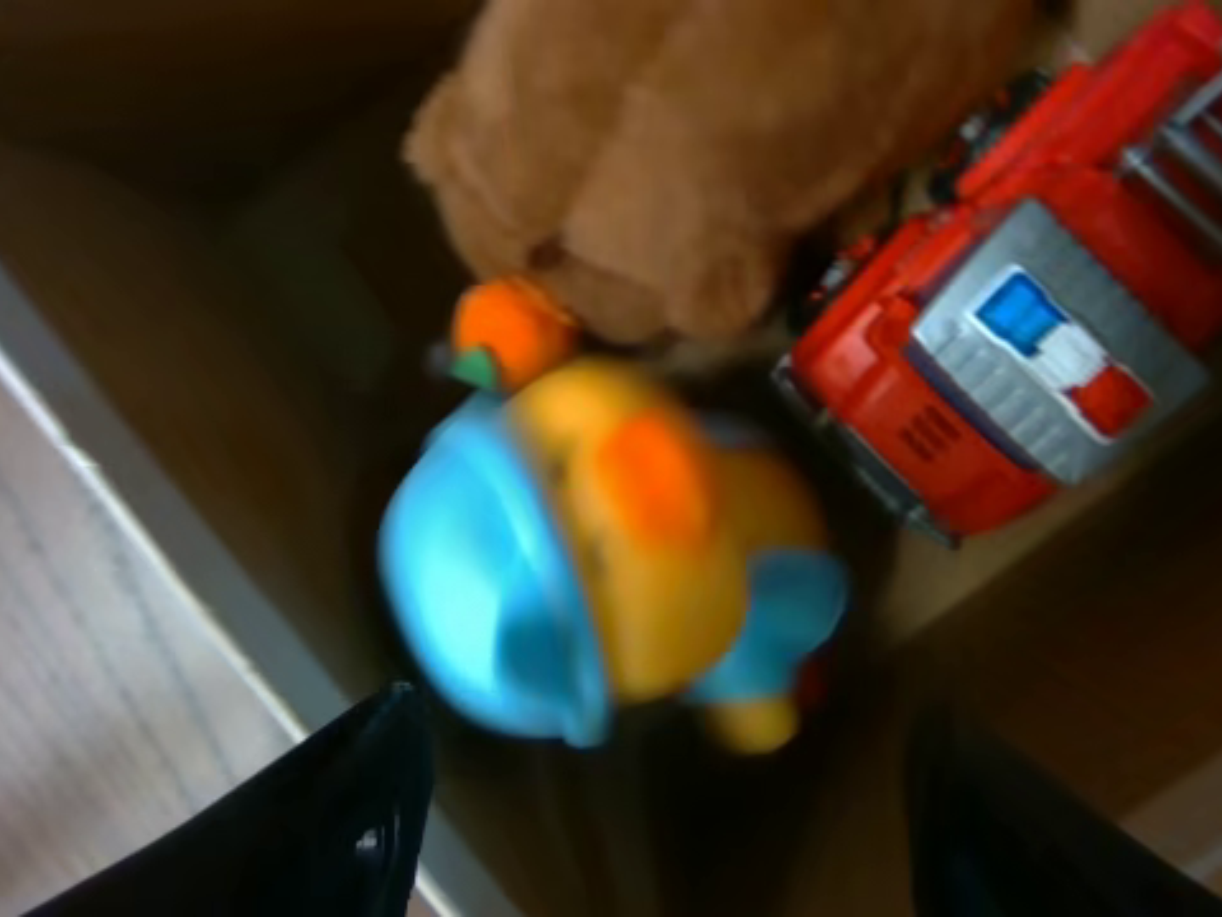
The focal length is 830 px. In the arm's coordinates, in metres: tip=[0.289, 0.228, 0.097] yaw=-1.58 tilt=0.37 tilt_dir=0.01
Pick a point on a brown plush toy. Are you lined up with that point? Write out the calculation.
Brown plush toy: at (650, 131)
Spot straight below the gripper: (658, 667)
Offset right in the picture: about -0.002 m
Offset up in the picture: about 0.082 m
Picture right, in the arm's axes = (cos(yaw), sin(yaw)) = (cos(-1.58), sin(-1.58)) = (-0.009, -1.000)
Picture up, in the arm's axes = (-sin(yaw), cos(yaw)) = (1.000, -0.009)
Move = offset right * picture right + offset up * picture up = -0.002 * (-0.009, -1.000) + 0.082 * (1.000, -0.009) = (0.082, 0.001) m
Target = tip + move = (0.289, 0.228) + (0.082, 0.001) = (0.371, 0.229) m
Distance to move = sqrt(0.082^2 + 0.001^2) = 0.082 m
Lined up (within 0.02 m)? 0.082 >= 0.02, so no
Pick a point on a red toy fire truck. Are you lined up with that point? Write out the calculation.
Red toy fire truck: at (989, 365)
Spot straight below the gripper: (658, 667)
Offset right in the picture: about 0.049 m
Offset up in the picture: about 0.046 m
Picture right, in the arm's axes = (cos(yaw), sin(yaw)) = (cos(-1.58), sin(-1.58)) = (-0.009, -1.000)
Picture up, in the arm's axes = (-sin(yaw), cos(yaw)) = (1.000, -0.009)
Move = offset right * picture right + offset up * picture up = 0.049 * (-0.009, -1.000) + 0.046 * (1.000, -0.009) = (0.046, -0.049) m
Target = tip + move = (0.289, 0.228) + (0.046, -0.049) = (0.335, 0.179) m
Distance to move = sqrt(0.046^2 + (-0.049)^2) = 0.067 m
Lined up (within 0.02 m)? 0.067 >= 0.02, so no
